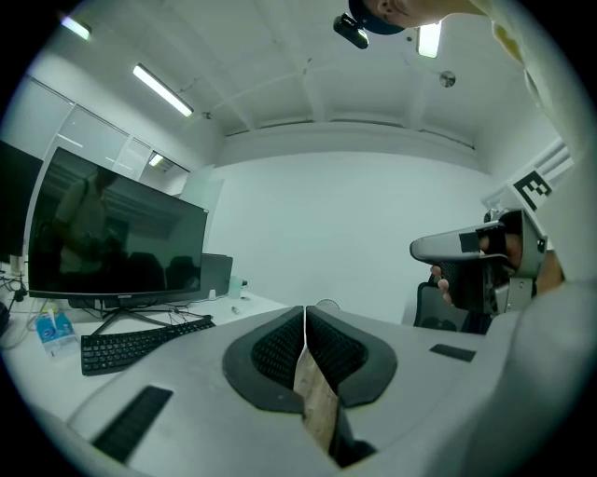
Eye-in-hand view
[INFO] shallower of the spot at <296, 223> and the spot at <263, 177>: spot at <296, 223>
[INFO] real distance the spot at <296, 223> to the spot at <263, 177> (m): 0.93
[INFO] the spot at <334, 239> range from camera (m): 1.47
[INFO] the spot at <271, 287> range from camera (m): 1.59
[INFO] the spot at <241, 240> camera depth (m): 1.86
